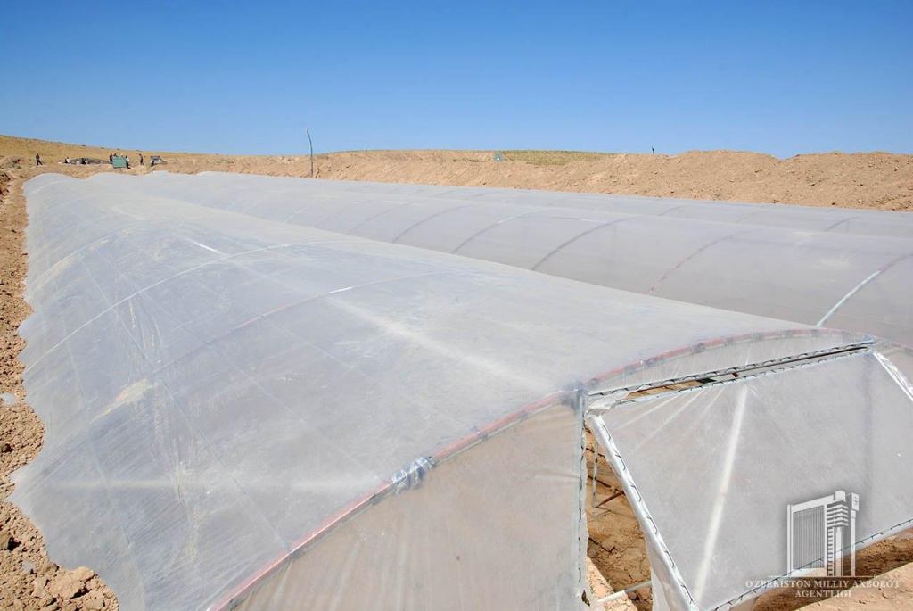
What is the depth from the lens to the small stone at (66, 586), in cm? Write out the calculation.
Edge pixels: (48, 586), (85, 586)
Physical size across the line of sight ≈ 16.9 cm
Size in pixels = 85 − 48 = 37 px
Focal length ≈ 630 px
Depth = focal length × physical size / size in pixels = 630 × 16.9 / 37 = 287.8 cm
